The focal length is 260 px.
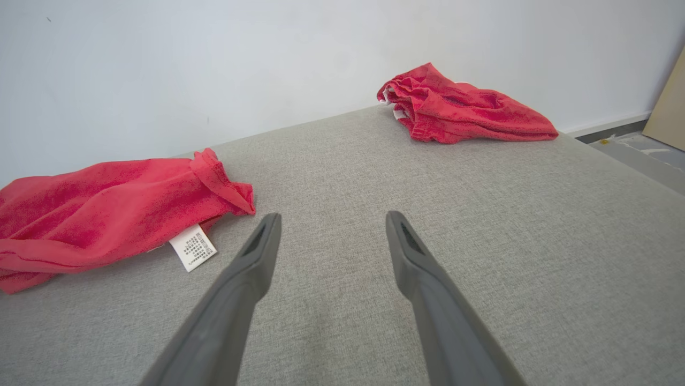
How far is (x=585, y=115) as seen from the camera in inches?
27.94

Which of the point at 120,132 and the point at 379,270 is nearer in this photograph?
the point at 379,270

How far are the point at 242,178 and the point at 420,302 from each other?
0.863 feet

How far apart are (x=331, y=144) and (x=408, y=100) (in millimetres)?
103

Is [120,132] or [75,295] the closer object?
[75,295]

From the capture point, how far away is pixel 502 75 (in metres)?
0.613

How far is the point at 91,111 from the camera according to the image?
1.678 ft

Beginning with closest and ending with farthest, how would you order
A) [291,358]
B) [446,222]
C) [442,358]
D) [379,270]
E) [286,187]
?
1. [442,358]
2. [291,358]
3. [379,270]
4. [446,222]
5. [286,187]

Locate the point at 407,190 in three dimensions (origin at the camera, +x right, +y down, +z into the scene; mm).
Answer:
(58, -20, 235)

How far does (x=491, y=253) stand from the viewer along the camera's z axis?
0.584ft

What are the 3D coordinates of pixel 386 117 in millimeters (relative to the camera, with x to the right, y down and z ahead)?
(63, -136, 378)

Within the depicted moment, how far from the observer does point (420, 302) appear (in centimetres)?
7.7

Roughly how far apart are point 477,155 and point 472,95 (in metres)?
0.069

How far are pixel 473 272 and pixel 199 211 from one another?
0.683 ft

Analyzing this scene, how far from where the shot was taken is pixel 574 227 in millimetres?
184

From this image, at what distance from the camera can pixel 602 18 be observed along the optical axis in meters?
0.569

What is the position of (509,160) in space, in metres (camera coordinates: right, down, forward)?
(0.162, -0.051, 0.252)

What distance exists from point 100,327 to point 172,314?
0.055 metres

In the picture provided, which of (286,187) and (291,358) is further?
(286,187)

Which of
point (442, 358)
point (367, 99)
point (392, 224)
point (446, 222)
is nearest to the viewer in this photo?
point (442, 358)

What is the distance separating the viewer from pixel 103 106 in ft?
1.679

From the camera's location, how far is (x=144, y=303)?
18.5 centimetres

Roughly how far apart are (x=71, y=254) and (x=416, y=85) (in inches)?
13.56
